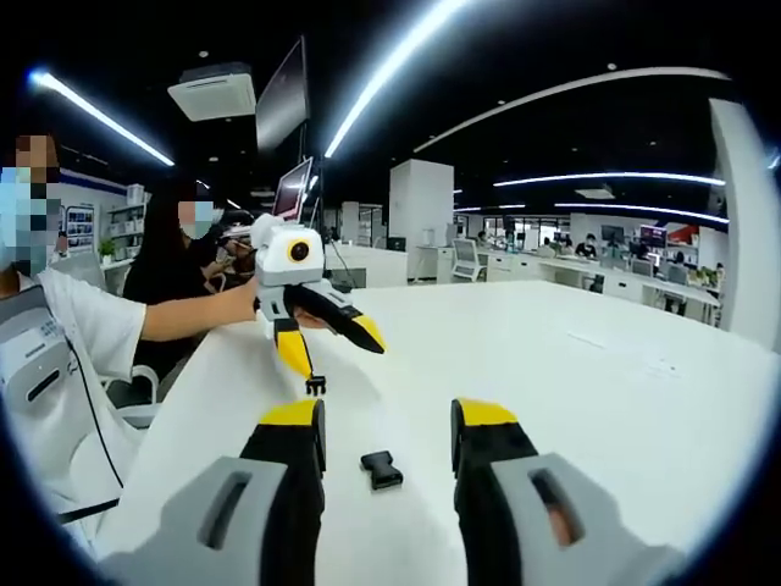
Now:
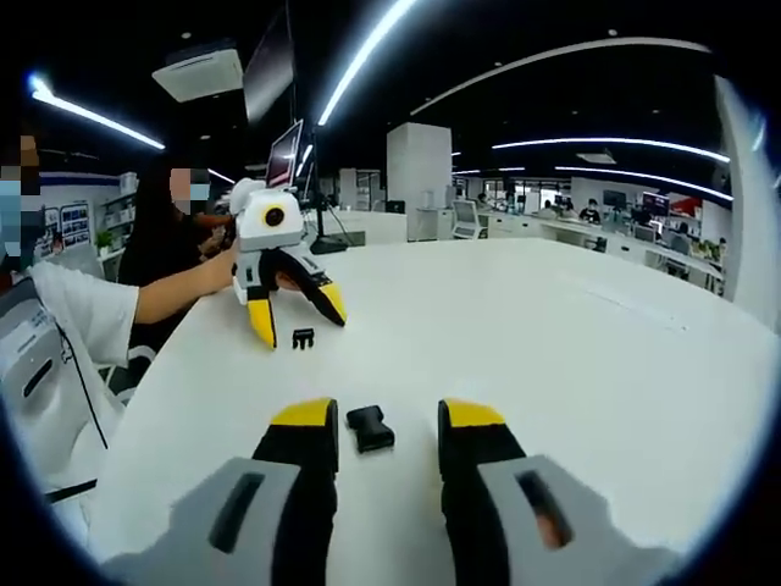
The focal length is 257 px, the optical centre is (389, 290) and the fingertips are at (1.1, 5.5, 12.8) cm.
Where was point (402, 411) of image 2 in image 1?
[412, 455]
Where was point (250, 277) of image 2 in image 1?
[276, 310]
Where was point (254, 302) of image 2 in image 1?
[285, 333]
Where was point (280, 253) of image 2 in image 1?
[302, 289]
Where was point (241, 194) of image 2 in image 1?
[263, 228]
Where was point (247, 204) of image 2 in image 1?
[269, 238]
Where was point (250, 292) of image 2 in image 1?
[278, 324]
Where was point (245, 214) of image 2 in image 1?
[270, 248]
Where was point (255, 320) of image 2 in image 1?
[286, 353]
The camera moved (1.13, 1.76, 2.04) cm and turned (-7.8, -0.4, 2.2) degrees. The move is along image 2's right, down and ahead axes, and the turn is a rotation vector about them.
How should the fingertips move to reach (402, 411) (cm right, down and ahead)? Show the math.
Match in image 1: (412, 455)
Lens distortion: too large to triangulate
Estimated depth ≈ 14.3 cm
Right of the camera ≈ 0.8 cm
Down from the camera ≈ 7.3 cm
From the fingertips = (right, down, depth) - fingertips = (0.8, 7.3, 14.3) - (1.1, 5.5, 12.8) = (-0.3, 1.8, 1.5) cm
Is that point where the fingertips would close? no
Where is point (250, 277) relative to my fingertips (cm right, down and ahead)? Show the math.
Match in image 1: (276, 310)
Lens distortion: too large to triangulate
Estimated depth ≈ 23.7 cm
Right of the camera ≈ -14.3 cm
Down from the camera ≈ -1.3 cm
From the fingertips = (right, down, depth) - fingertips = (-14.3, -1.3, 23.7) - (1.1, 5.5, 12.8) = (-15.4, -6.8, 10.9) cm
Is that point where the fingertips would close? no
